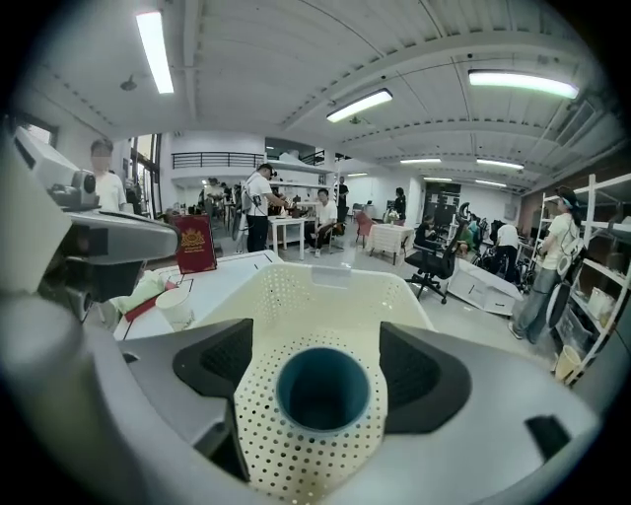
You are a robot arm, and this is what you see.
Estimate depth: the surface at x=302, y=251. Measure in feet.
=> 8.7 feet.
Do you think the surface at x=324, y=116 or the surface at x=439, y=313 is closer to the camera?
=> The surface at x=439, y=313.
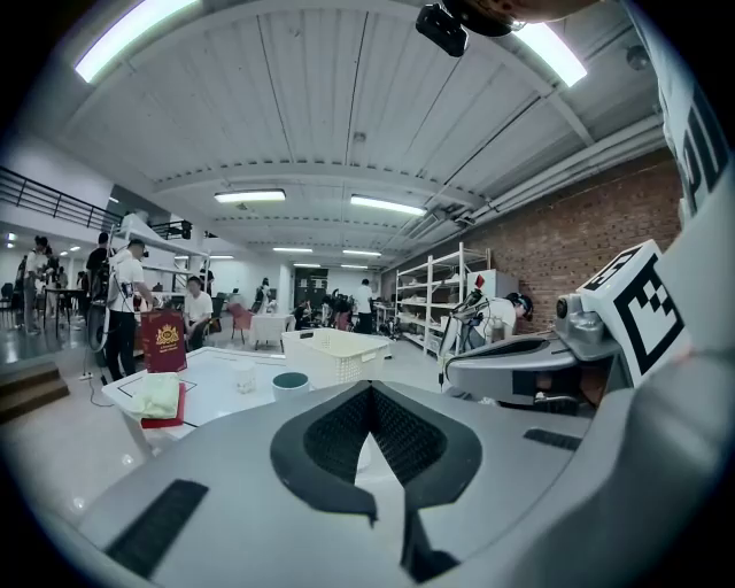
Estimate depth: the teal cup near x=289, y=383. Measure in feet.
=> 1.2 feet.
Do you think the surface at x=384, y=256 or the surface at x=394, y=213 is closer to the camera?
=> The surface at x=394, y=213.
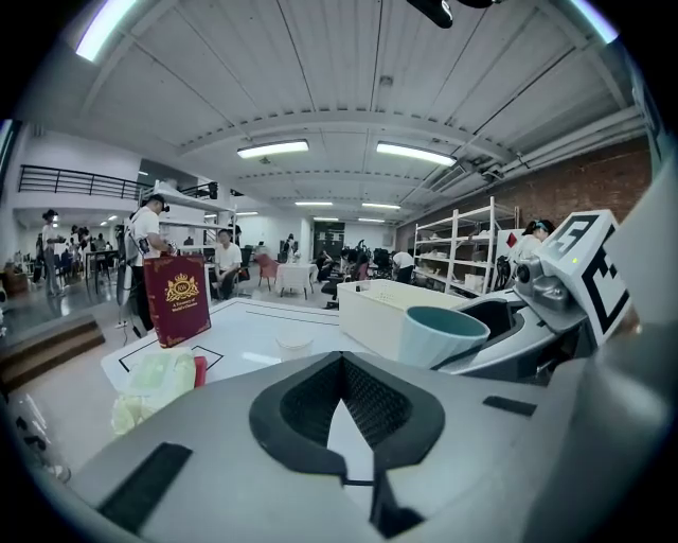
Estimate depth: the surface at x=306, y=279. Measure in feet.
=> 9.9 feet.
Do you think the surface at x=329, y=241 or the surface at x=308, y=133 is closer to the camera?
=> The surface at x=308, y=133.
